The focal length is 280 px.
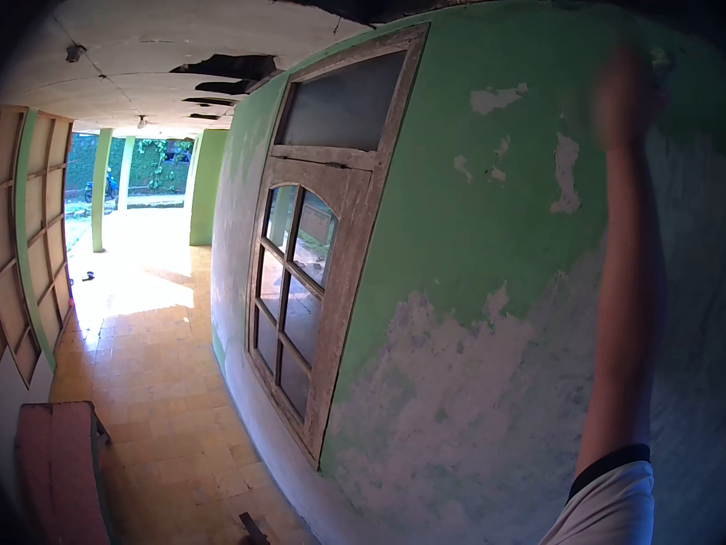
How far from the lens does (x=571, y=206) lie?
286mm

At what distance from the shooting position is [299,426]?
3.225 feet

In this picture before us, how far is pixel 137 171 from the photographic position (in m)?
8.20

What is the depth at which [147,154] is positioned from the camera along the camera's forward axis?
8234 millimetres

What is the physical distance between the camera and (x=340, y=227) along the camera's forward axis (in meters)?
0.69

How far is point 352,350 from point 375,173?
16.27 inches

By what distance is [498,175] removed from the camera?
1.207 ft

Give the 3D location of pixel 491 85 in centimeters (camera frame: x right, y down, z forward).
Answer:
(20.6, -31.6, 35.0)

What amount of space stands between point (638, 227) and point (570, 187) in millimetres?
139

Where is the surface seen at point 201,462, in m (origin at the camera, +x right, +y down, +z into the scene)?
(-1.163, 1.295, 1.359)

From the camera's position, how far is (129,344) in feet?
6.79

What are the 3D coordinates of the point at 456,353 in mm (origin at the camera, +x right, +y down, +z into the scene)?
(157, 136, 438)

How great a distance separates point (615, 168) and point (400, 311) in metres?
0.44

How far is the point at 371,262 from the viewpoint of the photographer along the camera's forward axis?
1.960 feet

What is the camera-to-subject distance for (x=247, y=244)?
1.30 meters

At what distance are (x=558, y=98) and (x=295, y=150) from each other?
2.675ft
